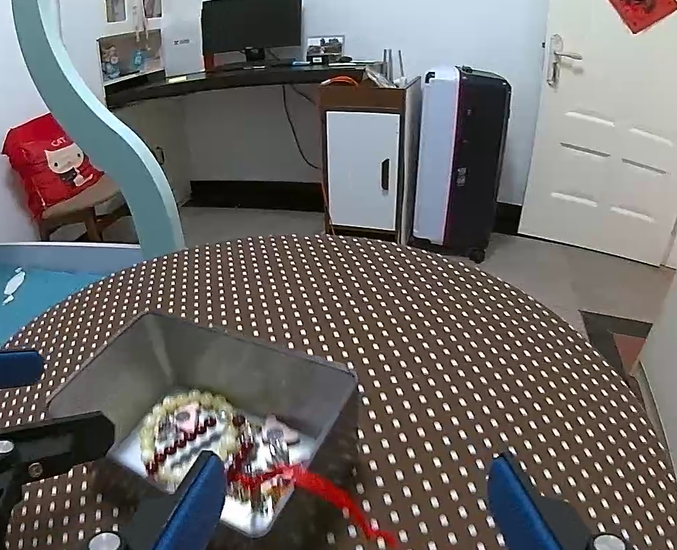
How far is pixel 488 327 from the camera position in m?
0.336

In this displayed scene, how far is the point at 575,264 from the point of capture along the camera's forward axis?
185.9cm

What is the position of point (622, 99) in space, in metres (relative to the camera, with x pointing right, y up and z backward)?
(1.254, 0.859, -1.564)

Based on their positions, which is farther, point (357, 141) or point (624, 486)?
point (357, 141)

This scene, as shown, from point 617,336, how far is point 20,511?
5.768 feet

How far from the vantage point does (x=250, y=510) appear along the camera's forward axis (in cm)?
20.5

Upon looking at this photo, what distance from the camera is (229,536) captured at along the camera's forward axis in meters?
0.144

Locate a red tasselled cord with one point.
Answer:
(350,504)

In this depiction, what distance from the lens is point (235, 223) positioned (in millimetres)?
2279

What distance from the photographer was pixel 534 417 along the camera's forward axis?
25.5 centimetres

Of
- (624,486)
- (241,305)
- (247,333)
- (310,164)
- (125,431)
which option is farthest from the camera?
(310,164)

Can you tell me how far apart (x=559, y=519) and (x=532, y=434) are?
19.4 cm

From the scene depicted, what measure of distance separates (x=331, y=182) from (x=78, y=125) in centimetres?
103.9

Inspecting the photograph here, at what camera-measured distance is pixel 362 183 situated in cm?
162.4

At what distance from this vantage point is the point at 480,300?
0.369 meters

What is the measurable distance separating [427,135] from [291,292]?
1394 millimetres

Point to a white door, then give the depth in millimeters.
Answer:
(625, 98), 1556 millimeters

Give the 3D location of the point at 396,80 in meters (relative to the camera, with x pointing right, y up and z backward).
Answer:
(0.262, 0.935, -1.915)

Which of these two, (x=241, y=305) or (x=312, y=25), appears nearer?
(x=241, y=305)
